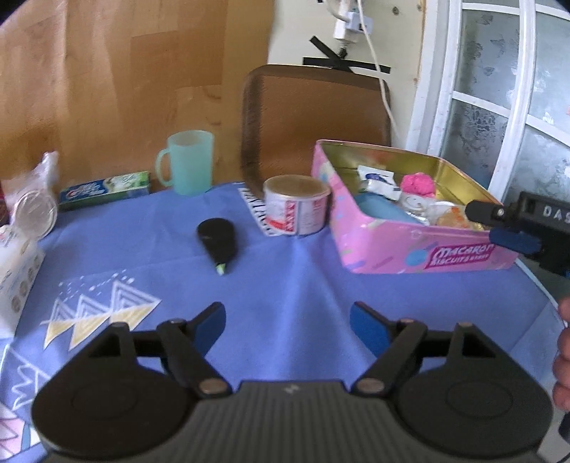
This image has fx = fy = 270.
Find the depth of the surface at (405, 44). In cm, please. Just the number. 48.5
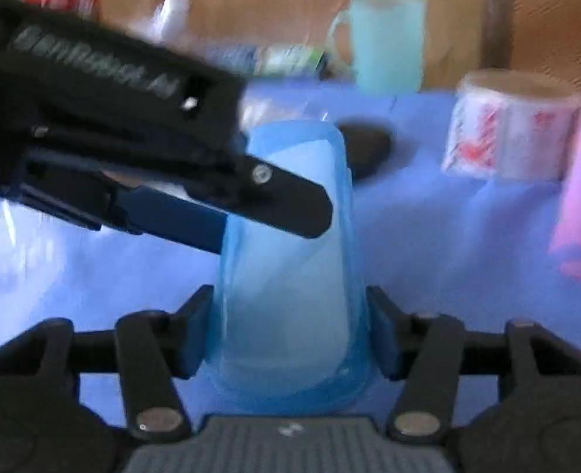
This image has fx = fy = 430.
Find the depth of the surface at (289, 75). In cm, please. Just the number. 48.8
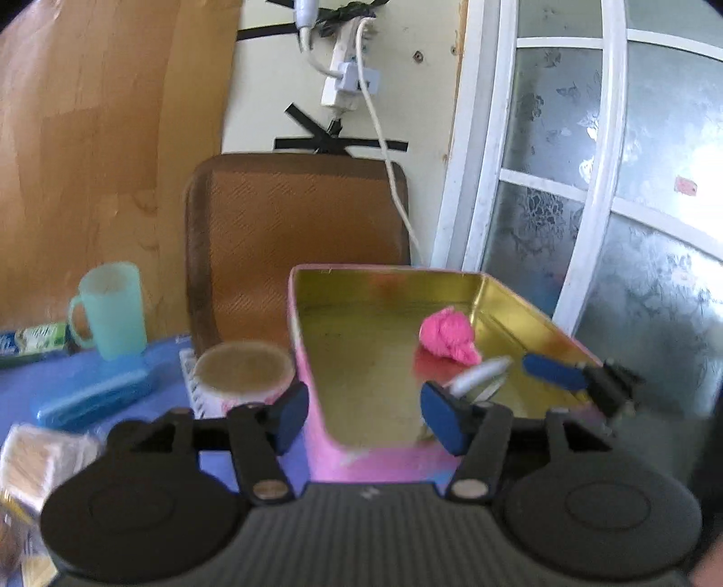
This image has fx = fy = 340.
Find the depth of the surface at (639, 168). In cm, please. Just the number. 31.6
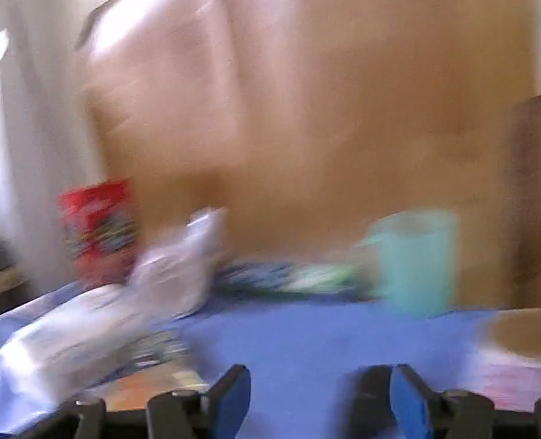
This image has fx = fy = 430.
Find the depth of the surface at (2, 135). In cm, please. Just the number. 77.2
